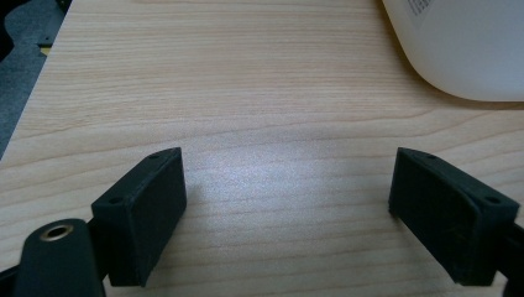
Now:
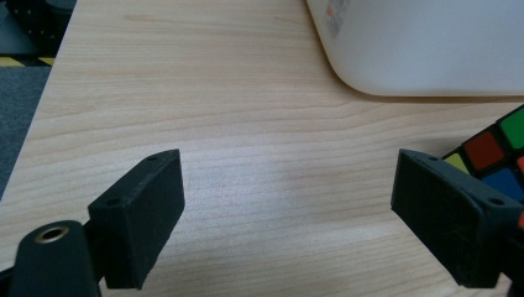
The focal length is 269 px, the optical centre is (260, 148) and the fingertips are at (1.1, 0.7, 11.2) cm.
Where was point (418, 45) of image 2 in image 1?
out of view
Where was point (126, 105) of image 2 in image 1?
[124, 119]
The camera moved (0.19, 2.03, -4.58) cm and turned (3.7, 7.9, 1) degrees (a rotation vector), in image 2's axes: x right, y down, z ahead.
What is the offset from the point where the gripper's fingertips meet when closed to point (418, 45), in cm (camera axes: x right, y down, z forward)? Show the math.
In image 1: out of view, so can't triangulate
Estimated depth ≈ 13.6 cm
Right of the camera = (x − centre x) × depth ÷ focal length = (418 − 260) × 13.6 ÷ 269 = 8.0 cm
Down from the camera = (y − centre y) × depth ÷ focal length = (45 − 148) × 13.6 ÷ 269 = -5.2 cm
Offset = (right, down, depth) − fingertips = (8.0, -5.2, 13.6) − (1.1, 0.7, 11.2) = (6.9, -5.9, 2.4) cm
Between the fingers? no
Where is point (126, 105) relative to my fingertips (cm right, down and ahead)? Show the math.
In image 1: (124, 119)
Lens distortion: small
With the camera's turn undone = (124, 119) rotated by (-3.7, -7.9, -1) degrees = (74, 138)
Disparity in x = 74 − 126 = -52 px
Pixels from centre = 74 − 260 = -186 px
Depth = (focal length × move right − pixels from centre × move ahead) ÷ disparity = (269 × 0.19 − (-186) × (-4.58)) ÷ (-52) = (51.11 − 851.88) ÷ (-52) = -800.77 ÷ (-52) = 15.4 cm
Right of the camera = (x − centre x) × depth ÷ focal length = (126 − 260) × 15.4 ÷ 269 = -7.7 cm
Down from the camera = (y − centre y) × depth ÷ focal length = (105 − 148) × 15.4 ÷ 269 = -2.5 cm
Offset = (right, down, depth) − fingertips = (-7.7, -2.5, 15.4) − (1.1, 0.7, 11.2) = (-8.8, -3.2, 4.2) cm
Between the fingers? no
